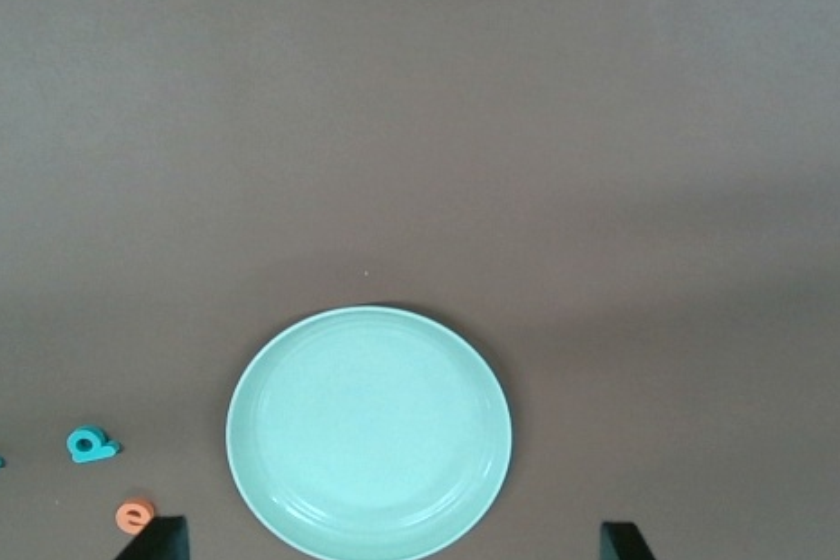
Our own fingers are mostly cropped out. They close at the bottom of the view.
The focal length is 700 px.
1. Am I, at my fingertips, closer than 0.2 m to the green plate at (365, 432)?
no
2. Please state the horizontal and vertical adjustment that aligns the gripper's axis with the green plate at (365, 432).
left 0.045 m, down 0.089 m
